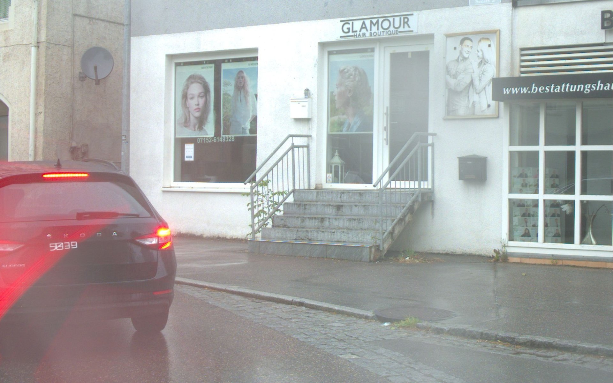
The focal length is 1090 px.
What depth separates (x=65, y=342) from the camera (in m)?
8.15

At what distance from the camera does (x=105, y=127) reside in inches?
909

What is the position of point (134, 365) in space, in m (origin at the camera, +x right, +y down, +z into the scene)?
(-1.27, 1.32, 8.15)

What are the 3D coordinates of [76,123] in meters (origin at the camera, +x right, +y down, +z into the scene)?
(-4.65, -1.30, 22.31)

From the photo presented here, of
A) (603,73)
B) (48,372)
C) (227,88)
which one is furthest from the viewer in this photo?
(227,88)

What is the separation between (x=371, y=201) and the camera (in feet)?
53.8

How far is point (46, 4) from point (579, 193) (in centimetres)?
1114

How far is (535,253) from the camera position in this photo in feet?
49.8

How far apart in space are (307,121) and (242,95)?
1.68 metres

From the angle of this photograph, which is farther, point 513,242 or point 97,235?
point 513,242

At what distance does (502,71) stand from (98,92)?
33.1 ft

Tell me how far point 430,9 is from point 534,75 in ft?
6.30

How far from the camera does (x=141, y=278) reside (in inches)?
326

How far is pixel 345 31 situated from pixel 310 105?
1.31m

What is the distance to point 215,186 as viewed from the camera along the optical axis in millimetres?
19281

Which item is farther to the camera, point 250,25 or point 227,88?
point 227,88

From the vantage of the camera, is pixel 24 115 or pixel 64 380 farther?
pixel 24 115

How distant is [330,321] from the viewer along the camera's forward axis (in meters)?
10.3

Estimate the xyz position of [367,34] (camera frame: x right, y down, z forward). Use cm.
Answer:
(98, -239, 1716)

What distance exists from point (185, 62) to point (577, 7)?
741cm

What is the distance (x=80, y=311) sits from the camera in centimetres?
813

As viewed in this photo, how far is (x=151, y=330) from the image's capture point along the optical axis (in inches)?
326

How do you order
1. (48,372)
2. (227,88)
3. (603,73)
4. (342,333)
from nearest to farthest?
1. (48,372)
2. (342,333)
3. (603,73)
4. (227,88)
